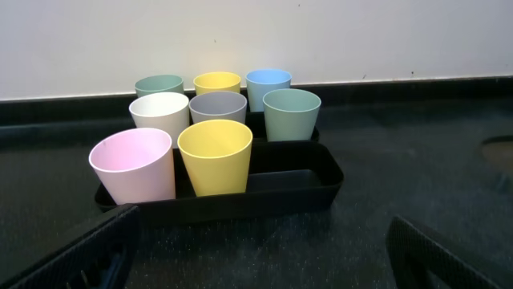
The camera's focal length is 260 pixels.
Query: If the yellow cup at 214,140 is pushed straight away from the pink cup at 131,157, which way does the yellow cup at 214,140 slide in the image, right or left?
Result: Right.
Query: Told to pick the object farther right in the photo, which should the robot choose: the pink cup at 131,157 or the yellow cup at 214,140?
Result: The yellow cup.
